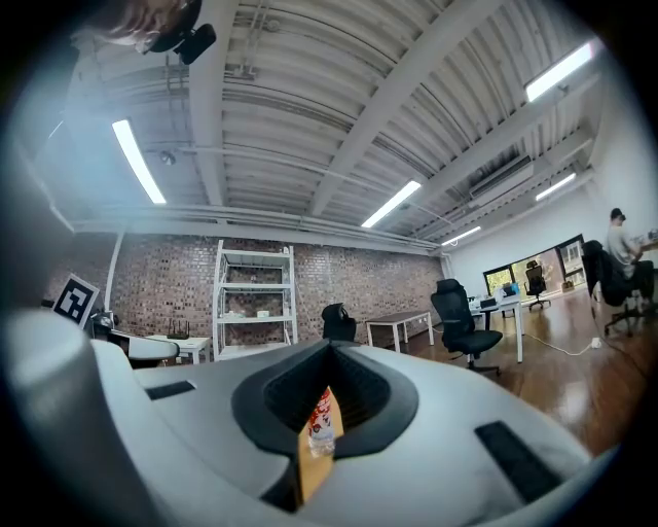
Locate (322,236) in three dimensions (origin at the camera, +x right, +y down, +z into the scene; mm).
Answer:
(-155, -538, 3187)

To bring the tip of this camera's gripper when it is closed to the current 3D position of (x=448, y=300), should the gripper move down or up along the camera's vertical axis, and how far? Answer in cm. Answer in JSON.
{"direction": "down", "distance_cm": 38.4}

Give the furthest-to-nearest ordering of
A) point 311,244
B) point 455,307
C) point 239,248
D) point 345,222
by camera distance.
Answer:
1. point 345,222
2. point 311,244
3. point 239,248
4. point 455,307

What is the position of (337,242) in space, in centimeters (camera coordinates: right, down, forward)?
(16.7, -42.4, 329.7)

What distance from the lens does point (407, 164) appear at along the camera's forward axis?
77.47 inches

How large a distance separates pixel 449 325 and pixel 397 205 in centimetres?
179.8

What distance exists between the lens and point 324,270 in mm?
2999

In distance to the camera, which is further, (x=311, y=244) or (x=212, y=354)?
(x=311, y=244)

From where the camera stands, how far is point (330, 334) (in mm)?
1233

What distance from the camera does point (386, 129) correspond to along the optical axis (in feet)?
4.797

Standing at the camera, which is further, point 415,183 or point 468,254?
point 468,254

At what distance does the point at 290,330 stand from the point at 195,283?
5.600 feet

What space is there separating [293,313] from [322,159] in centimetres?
205.7

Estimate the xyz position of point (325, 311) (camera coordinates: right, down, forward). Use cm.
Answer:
(-4.1, 44.6, 138.5)

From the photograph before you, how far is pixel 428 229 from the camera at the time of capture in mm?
3914

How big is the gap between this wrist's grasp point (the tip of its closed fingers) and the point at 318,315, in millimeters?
2684

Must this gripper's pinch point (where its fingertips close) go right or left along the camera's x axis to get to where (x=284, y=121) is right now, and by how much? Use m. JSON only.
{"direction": "left", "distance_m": 0.484}

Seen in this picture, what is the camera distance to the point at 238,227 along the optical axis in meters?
2.523

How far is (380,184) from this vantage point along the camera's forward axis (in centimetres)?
241.7

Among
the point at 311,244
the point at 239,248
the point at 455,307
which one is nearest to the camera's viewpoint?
the point at 455,307

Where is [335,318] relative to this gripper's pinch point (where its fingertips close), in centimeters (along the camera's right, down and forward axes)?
(5.3, 39.6, 110.0)

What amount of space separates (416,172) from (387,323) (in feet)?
8.346

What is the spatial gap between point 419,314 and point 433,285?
235.1cm

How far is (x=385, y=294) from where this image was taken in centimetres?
345.3

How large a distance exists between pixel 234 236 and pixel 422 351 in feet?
12.976

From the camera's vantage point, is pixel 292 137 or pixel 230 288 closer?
pixel 292 137

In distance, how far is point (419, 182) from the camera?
160.4 centimetres
